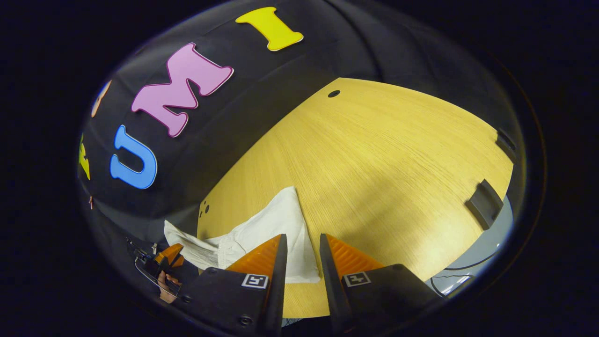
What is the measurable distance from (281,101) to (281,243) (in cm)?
58.2

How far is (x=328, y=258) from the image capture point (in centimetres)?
9.5

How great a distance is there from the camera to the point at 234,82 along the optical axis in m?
0.423

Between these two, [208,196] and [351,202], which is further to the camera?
[208,196]

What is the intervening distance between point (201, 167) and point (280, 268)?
68.8cm

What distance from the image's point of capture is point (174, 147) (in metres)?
0.465

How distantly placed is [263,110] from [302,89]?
0.189 m

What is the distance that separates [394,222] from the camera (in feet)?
0.611

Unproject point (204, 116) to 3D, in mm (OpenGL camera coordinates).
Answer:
(-379, 250, -464)

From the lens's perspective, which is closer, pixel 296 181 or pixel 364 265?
pixel 364 265

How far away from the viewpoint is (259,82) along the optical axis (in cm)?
45.8

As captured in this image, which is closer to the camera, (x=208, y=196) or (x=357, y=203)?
(x=357, y=203)

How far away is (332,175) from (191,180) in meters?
0.680

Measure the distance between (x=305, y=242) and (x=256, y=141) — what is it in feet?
1.701

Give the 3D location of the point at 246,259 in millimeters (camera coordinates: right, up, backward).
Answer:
(-41, -74, -90)

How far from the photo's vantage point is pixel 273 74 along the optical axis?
0.451 metres

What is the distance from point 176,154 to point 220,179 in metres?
0.277

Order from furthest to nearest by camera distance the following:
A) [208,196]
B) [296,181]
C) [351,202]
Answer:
[208,196]
[296,181]
[351,202]

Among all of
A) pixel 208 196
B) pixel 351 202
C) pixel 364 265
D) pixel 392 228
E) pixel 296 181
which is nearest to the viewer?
pixel 364 265

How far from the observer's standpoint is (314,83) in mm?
525

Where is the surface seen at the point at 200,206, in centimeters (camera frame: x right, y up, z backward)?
(-58.8, -22.6, -71.6)

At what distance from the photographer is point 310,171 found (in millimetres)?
360

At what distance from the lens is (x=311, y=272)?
0.204 m
